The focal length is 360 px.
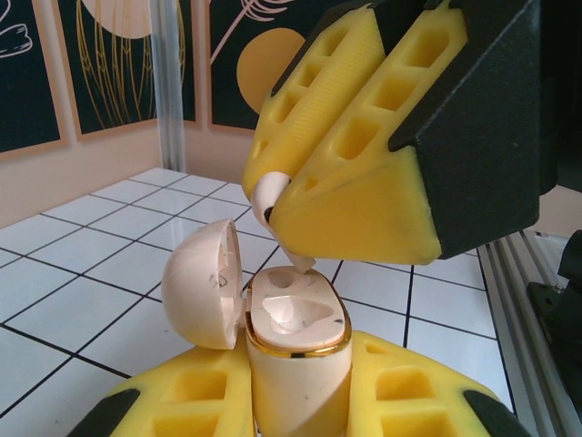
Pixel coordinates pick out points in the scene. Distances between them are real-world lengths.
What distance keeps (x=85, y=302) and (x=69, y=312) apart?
20mm

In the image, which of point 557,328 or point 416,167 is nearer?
point 416,167

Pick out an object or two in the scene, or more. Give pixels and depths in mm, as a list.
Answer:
- charging case [296, 364]: 66 mm

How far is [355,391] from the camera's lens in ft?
0.210

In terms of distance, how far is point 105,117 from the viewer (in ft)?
2.259

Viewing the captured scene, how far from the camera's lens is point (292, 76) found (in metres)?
0.115

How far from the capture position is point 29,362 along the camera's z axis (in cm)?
33.2

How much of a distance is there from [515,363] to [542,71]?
38.3 cm

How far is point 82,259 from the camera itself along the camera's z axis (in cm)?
49.0

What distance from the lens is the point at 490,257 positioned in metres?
0.590

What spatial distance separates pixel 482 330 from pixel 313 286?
41.2cm

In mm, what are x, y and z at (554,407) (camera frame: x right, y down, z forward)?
(247, 174, 333)

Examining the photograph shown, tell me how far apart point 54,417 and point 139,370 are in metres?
0.070

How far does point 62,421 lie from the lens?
284mm

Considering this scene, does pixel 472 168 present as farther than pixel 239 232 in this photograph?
No

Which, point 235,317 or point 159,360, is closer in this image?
point 235,317

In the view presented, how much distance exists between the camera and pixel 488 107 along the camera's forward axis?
6.9cm

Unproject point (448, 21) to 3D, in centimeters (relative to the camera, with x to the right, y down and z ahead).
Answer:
(3.4, -4.3, 7.6)
